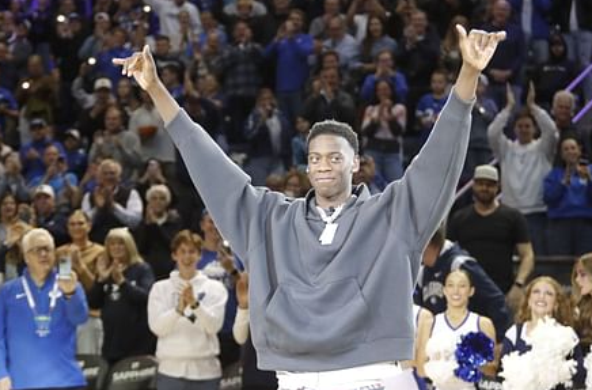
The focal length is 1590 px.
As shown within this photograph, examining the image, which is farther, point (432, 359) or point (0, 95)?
point (0, 95)

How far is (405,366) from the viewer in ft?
34.5

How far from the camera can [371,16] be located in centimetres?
1690

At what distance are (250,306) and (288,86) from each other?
11.4 meters

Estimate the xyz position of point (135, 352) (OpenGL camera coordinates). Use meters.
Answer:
(-1.32, -1.29, -13.04)

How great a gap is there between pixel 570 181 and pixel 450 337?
3520mm

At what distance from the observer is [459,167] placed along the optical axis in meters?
5.24

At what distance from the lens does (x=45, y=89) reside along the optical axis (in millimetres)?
17679

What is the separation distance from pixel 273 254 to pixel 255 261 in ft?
0.21

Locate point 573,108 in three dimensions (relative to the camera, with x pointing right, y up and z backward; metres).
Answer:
(2.63, 0.82, -14.97)

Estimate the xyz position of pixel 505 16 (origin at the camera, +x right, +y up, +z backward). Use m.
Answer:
(2.17, 1.84, -16.34)

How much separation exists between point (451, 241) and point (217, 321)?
2151 millimetres

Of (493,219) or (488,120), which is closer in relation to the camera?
(493,219)

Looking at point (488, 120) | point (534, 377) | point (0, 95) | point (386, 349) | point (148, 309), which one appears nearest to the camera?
point (386, 349)

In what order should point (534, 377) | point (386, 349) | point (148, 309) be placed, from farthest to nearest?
point (148, 309), point (534, 377), point (386, 349)

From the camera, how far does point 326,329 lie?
515 centimetres

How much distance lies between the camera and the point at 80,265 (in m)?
12.9

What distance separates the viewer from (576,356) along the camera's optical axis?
1070cm

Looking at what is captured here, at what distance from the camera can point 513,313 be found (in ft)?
40.2

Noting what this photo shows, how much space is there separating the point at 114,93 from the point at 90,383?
5.79 m

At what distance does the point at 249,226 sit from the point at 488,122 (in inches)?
389

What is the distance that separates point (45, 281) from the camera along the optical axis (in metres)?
11.8

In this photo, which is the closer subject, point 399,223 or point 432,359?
point 399,223
